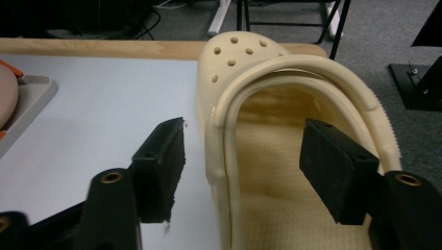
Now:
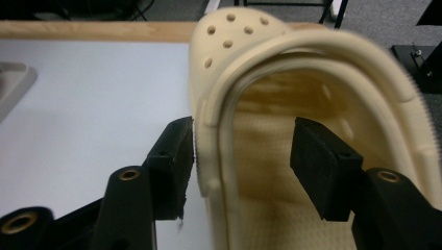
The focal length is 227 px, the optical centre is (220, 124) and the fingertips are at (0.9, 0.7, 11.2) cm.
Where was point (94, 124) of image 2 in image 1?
[110, 131]
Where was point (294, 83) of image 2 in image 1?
[289, 97]
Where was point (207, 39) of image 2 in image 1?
[214, 58]
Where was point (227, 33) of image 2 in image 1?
[231, 54]
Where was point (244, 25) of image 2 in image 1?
[245, 47]
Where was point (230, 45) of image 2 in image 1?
[234, 63]
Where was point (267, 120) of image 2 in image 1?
[265, 128]
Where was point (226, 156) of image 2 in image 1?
[230, 152]
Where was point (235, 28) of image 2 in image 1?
[237, 49]
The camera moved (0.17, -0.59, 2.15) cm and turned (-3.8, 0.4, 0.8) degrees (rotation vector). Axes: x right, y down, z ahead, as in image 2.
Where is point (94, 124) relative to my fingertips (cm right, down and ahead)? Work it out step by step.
Same point in image 1: (110, 131)
Lens distortion: small
With the camera's turn undone = (110, 131) rotated by (3.8, -0.4, -0.8) degrees = (108, 117)
Parallax in x = 108 − 94 = 14 px
Pixels from centre = 108 − 220 = -112 px
Depth = (focal length × move right − pixels from centre × move ahead) ÷ parallax = (227 × 0.17 − (-112) × 2.15) ÷ 14 = (38.59 − (-240.8)) ÷ 14 = 279.39 ÷ 14 = 20.0 cm
Right of the camera = (x − centre x) × depth ÷ focal length = (94 − 220) × 20.0 ÷ 227 = -11.1 cm
Down from the camera = (y − centre y) × depth ÷ focal length = (124 − 124) × 20.0 ÷ 227 = 0.0 cm
Offset = (right, down, depth) − fingertips = (-11.1, 0.0, 20.0) − (0.9, 0.7, 11.2) = (-12.0, -0.7, 8.8) cm
Between the fingers? no
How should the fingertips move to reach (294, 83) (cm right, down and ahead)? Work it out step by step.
Same point in image 1: (289, 97)
Lens distortion: small
With the camera's turn undone = (289, 97) rotated by (3.8, -0.4, -0.8) degrees = (287, 81)
Parallax in x = 287 − 294 = -7 px, too small to triangulate
Estimated depth ≈ 17.5 cm
Right of the camera = (x − centre x) × depth ÷ focal length = (294 − 220) × 17.5 ÷ 227 = 5.7 cm
Down from the camera = (y − centre y) × depth ÷ focal length = (83 − 124) × 17.5 ÷ 227 = -3.2 cm
Offset = (right, down, depth) − fingertips = (5.7, -3.2, 17.5) − (0.9, 0.7, 11.2) = (4.8, -3.9, 6.3) cm
Between the fingers? no
